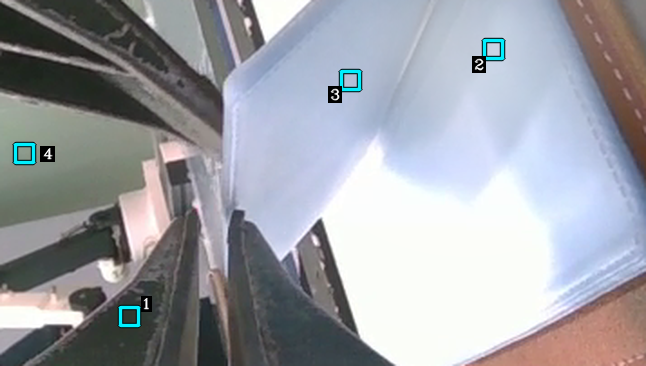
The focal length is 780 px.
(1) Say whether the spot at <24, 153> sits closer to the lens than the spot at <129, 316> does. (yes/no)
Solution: No
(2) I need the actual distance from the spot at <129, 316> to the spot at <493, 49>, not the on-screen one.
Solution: Approx. 3.1 inches
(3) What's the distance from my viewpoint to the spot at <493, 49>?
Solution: Approx. 5.4 inches
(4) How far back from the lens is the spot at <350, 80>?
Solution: Approx. 5.7 inches
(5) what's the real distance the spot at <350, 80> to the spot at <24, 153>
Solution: Approx. 75.5 inches
